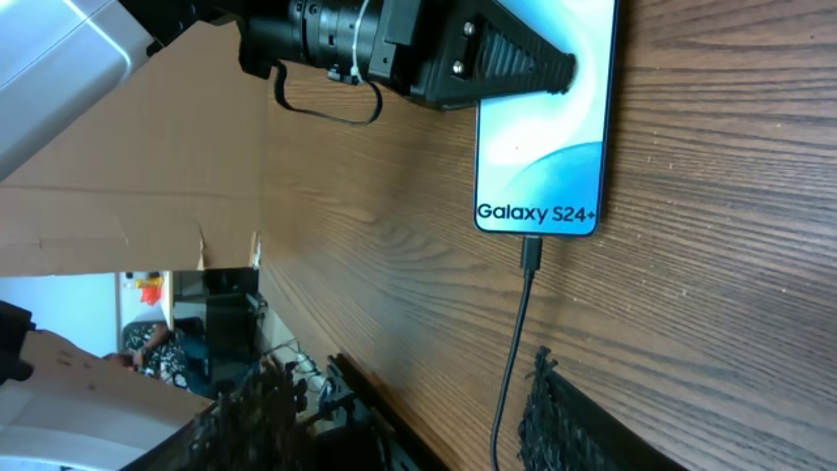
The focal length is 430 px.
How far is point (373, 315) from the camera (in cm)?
50.7
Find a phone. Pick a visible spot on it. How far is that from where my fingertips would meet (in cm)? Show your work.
Where the fingertips would meet: pixel (413, 389), depth ≈ 9.5 cm
Phone: pixel (542, 130), depth ≈ 24.9 cm
Forward = object depth - fingertip depth = 24.9 - 9.5 = 15.4 cm
Right of the fingertips ≈ 7.5 cm
Down from the fingertips ≈ -9.6 cm
Straight-line distance = √(forward² + right² + down²) = √(15.4² + 7.5² + (-9.6)²) = 19.6 cm
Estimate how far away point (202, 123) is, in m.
0.789
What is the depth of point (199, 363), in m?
3.001
